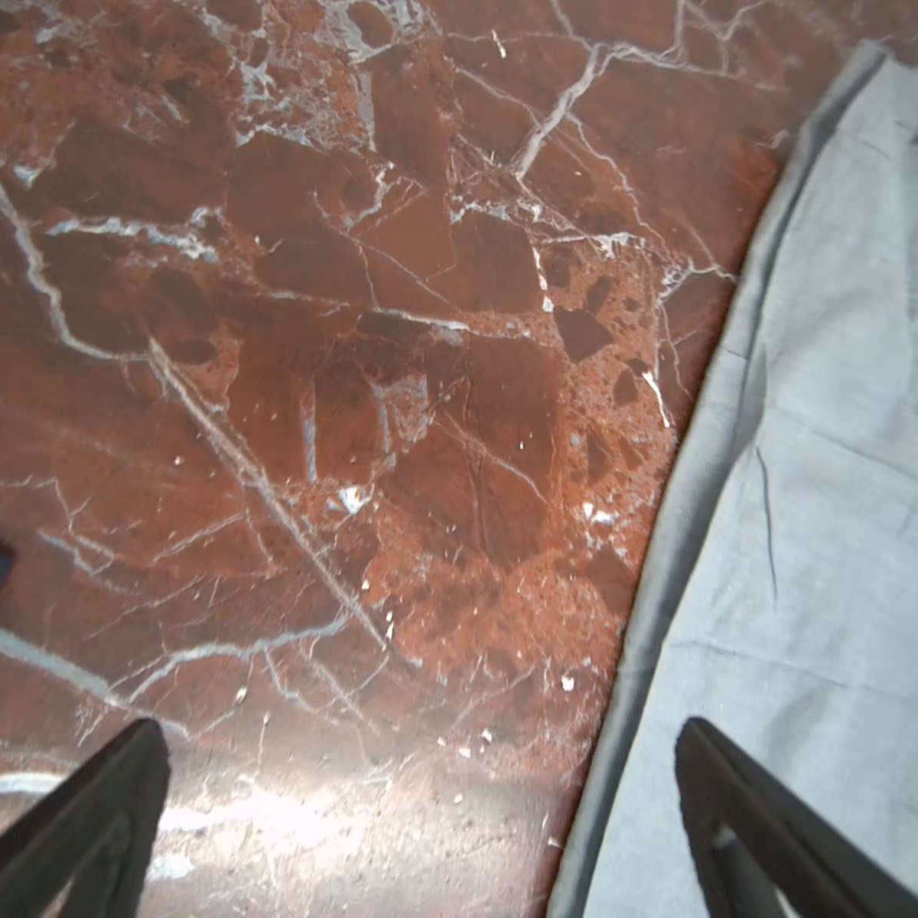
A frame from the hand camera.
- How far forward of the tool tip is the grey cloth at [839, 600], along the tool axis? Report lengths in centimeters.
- 13.5 centimeters forward.
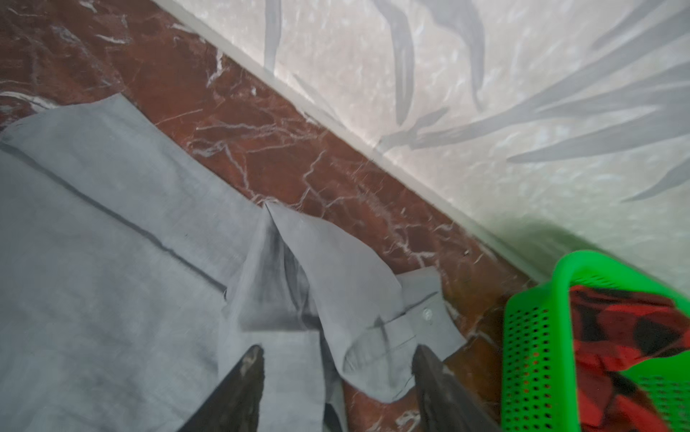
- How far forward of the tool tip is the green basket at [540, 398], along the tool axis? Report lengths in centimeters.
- 6.6 centimeters forward.
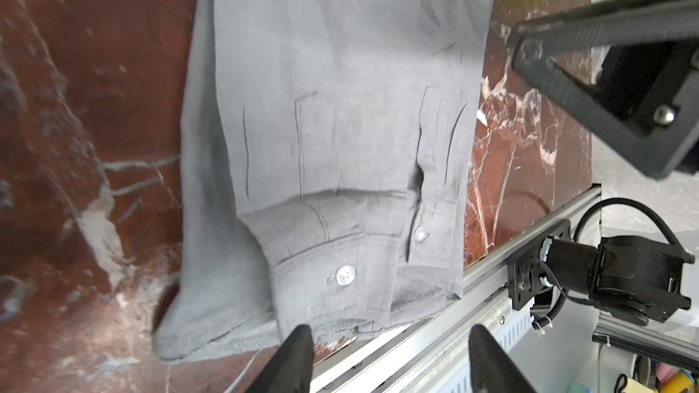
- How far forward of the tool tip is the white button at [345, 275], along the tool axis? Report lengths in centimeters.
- 7.0 centimeters forward.
